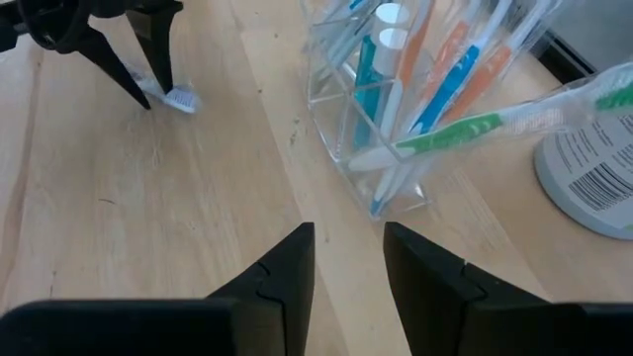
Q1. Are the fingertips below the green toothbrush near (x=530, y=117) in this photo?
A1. Yes

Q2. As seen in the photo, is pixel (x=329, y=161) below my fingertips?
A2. No

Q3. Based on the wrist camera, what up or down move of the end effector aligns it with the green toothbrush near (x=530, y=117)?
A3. Up: 3.2 cm

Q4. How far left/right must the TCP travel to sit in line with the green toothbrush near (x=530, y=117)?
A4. Right: 8.3 cm

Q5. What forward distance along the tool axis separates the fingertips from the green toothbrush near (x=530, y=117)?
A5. 4.5 cm

